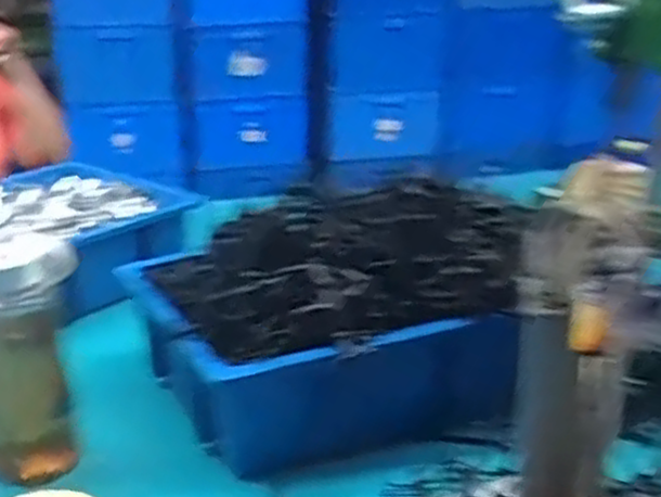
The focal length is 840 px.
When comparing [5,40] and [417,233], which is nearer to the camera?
[417,233]

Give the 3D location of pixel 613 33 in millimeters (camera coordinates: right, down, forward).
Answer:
(389, -295, 1293)

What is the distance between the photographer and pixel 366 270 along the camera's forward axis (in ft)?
2.417

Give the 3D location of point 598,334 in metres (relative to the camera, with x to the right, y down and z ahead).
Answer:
(0.153, 0.052, 0.514)

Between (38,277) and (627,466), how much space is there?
1.642ft

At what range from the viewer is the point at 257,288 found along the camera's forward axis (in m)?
0.695

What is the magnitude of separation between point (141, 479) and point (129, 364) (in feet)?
0.664

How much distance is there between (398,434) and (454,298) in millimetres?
130

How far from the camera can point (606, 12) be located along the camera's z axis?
124.5cm

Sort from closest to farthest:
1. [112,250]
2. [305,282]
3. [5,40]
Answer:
[305,282] → [112,250] → [5,40]

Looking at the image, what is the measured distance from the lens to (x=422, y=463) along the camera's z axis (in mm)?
720

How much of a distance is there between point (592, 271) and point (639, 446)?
0.957ft

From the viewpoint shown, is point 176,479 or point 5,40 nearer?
point 176,479

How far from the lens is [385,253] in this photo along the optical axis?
751 millimetres

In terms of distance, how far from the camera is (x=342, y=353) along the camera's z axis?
0.706m

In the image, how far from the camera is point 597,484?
0.681 m

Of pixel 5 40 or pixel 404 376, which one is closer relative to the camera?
pixel 404 376

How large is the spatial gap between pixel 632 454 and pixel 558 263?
0.881 feet

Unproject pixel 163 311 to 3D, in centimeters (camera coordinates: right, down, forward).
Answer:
(-16.2, 6.1, 80.0)

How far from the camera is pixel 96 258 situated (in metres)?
1.067

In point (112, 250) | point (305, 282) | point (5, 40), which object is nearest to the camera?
point (305, 282)

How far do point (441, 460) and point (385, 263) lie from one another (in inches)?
6.95

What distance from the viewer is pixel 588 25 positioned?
1.279 metres
